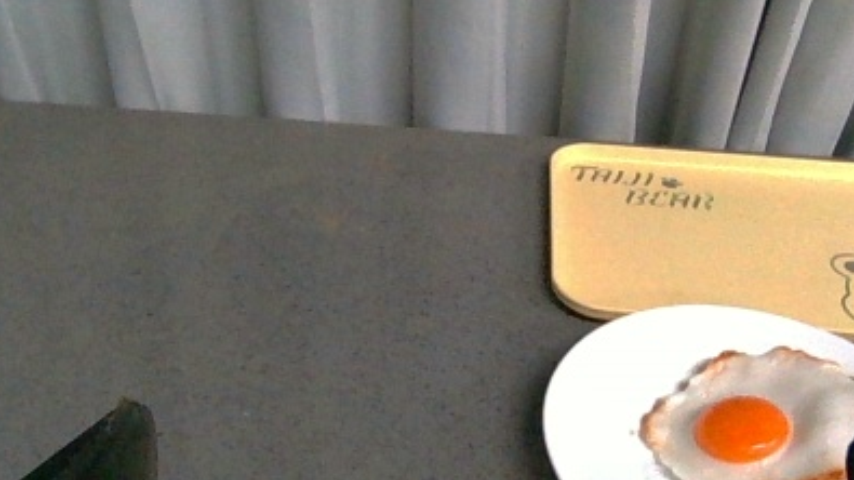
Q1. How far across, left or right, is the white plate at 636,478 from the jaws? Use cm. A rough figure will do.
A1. right 10

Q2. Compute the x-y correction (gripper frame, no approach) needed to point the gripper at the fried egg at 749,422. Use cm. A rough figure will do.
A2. right 15, then down 21

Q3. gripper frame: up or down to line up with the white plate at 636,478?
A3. down

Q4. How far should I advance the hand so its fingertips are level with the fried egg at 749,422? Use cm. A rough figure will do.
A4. 24

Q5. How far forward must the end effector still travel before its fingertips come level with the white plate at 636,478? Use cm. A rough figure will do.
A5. 22

